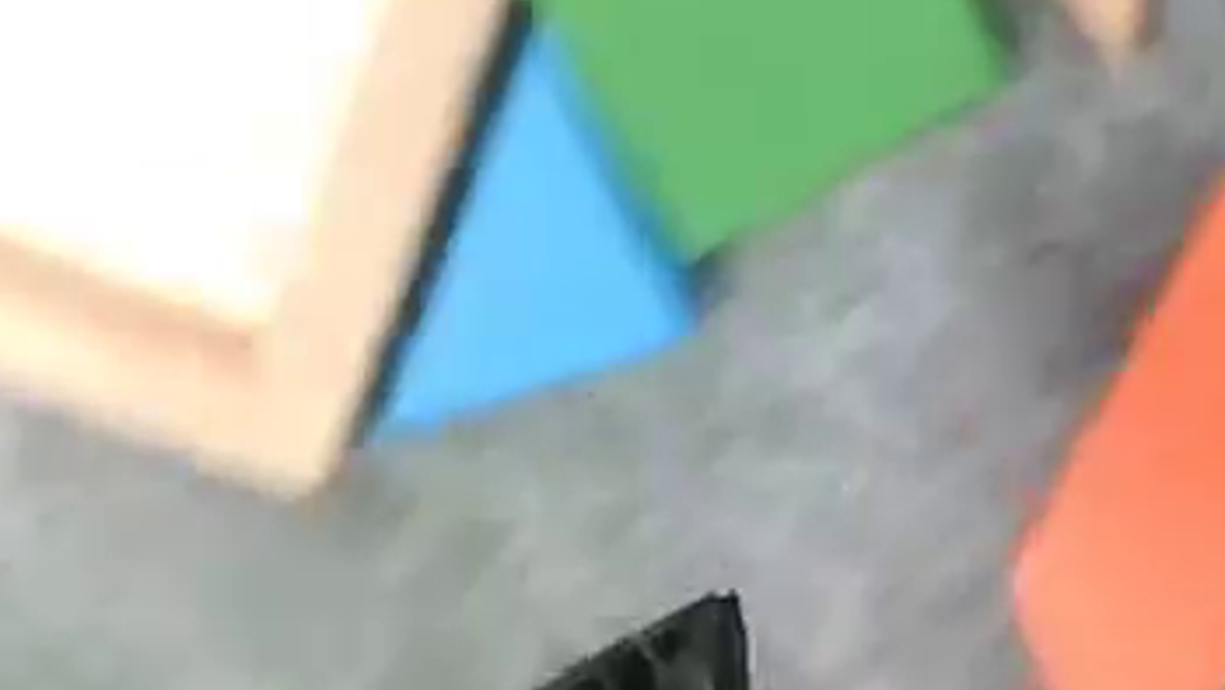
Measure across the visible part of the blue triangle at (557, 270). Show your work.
Real span ≈ 2.4 cm
Endpoints: (453, 230), (688, 321)
Span in pixels = √((688 − 453)² + (321 − 230)²) = 252 px
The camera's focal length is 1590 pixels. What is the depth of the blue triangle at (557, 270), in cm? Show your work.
Distance = focal length × real span ÷ span in pixels = 1590 × 2.4 ÷ 252 = 15.1 cm
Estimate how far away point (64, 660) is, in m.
0.175
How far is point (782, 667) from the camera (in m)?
0.177
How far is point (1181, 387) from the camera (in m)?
0.155
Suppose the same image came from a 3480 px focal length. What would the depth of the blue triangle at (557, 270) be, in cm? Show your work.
Distance = focal length × real span ÷ span in pixels = 3480 × 2.4 ÷ 252 = 33.1 cm
